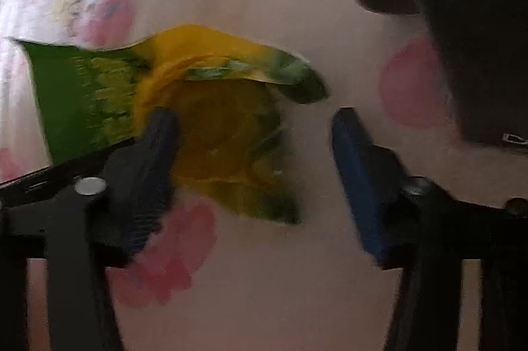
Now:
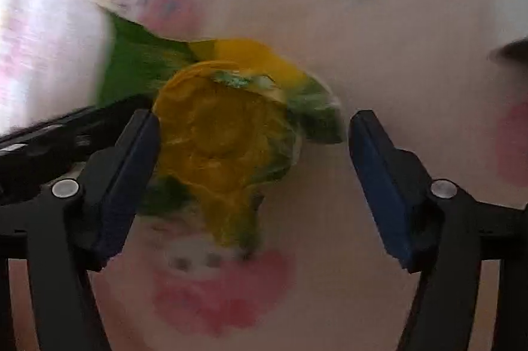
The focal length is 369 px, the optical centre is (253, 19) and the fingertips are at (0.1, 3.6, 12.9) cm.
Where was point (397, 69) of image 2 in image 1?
[288, 37]
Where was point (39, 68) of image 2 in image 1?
[7, 79]
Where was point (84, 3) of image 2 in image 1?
[43, 17]
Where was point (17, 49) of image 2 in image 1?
out of view
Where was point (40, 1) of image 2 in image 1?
[8, 21]
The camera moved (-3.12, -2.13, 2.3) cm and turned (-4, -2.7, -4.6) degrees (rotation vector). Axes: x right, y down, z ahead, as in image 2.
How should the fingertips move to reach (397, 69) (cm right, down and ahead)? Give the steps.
Same point in image 1: (288, 37)
Lens distortion: too large to triangulate
Depth ≈ 12.4 cm
Right of the camera ≈ 5.2 cm
Down from the camera ≈ 1.8 cm
Offset = (right, down, depth) - fingertips = (5.2, 1.8, 12.4) - (0.1, 3.6, 12.9) = (5.1, -1.8, -0.5) cm
Between the fingers? no
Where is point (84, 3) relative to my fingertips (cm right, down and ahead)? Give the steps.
Same point in image 1: (43, 17)
Lens distortion: noticeable, but triangulation still works here
Corrected for the turn = (43, 17) rotated by (4, 2.7, 4.6) degrees = (66, -24)
Shift in y = -24 - 3 = -27 px
Pixels from centre = -24 - 19 = -43 px
Depth = (focal length × move down - pixels from centre × move ahead) / shift = (369 × (-2.13) - (-43) × 2.3) / (-27) = (-785.97 - (-98.9)) / (-27) = -687.07 / (-27) = 25.4 cm
Right of the camera ≈ -12.6 cm
Down from the camera ≈ -1.2 cm
Offset = (right, down, depth) - fingertips = (-12.6, -1.2, 25.4) - (0.1, 3.6, 12.9) = (-12.7, -4.8, 12.5) cm
Between the fingers? no
